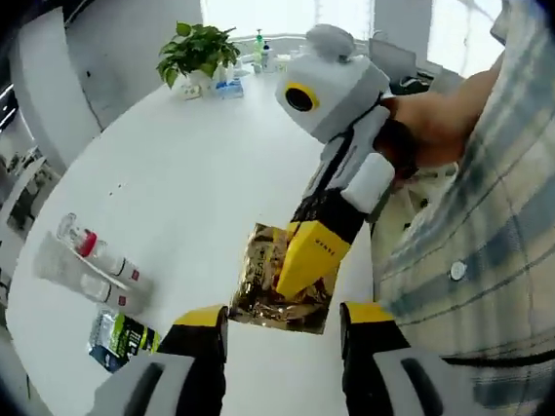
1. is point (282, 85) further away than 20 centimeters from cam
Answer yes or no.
No.
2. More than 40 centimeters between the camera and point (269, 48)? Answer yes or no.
Yes.
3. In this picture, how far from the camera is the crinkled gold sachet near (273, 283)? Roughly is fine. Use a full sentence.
The camera sees the crinkled gold sachet near (273, 283) at a depth of 12 centimeters.
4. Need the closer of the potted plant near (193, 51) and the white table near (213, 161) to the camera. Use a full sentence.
The nearer to the camera, of the potted plant near (193, 51) and the white table near (213, 161), is the white table.
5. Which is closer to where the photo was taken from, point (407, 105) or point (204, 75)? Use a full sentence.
Comparing how far point (407, 105) and point (204, 75) are from the camera, the nearer is point (407, 105).
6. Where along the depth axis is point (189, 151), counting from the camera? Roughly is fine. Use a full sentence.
The camera is separated from point (189, 151) by 49 centimeters.
